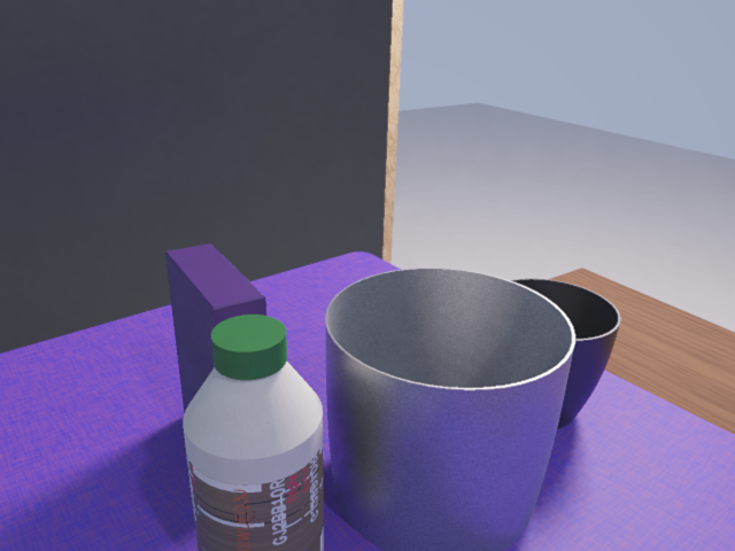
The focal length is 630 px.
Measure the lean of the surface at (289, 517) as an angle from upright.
~0 degrees
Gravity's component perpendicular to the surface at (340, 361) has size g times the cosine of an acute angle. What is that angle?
~90 degrees
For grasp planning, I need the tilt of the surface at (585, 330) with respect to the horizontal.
~83 degrees
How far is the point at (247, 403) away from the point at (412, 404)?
~7.0 cm
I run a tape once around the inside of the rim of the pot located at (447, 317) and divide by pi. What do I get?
~12.1 cm
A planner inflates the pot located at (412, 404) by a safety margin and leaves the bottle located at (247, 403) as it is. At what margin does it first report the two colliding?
~1.5 cm
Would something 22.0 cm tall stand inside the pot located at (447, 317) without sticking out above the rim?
no
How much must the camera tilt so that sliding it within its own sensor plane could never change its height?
~65 degrees
